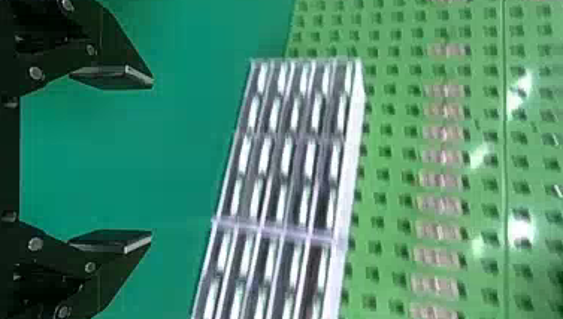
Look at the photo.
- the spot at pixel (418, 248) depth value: 598 mm
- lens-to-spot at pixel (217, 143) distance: 563 mm
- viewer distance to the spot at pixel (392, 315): 577 mm
